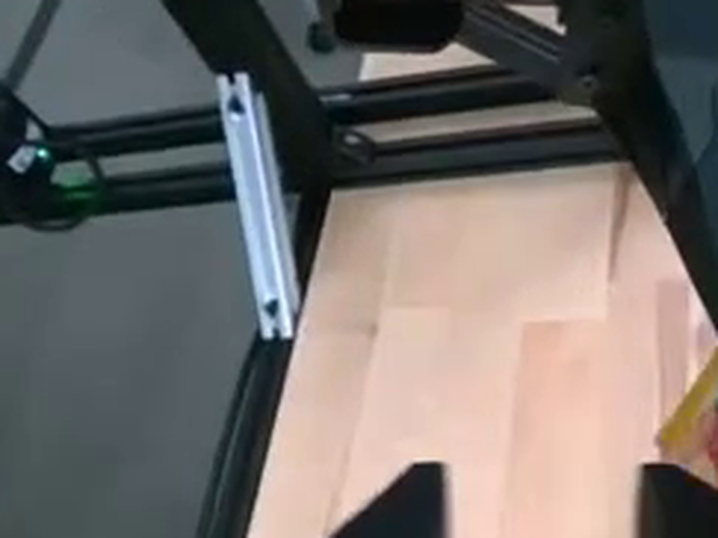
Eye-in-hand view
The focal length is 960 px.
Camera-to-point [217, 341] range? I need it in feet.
Its depth is about 5.9 ft.
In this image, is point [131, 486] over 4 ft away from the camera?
Yes
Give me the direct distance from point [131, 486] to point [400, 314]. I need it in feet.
Close to 4.1 ft.
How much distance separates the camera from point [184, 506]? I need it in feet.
Close to 5.3 ft.
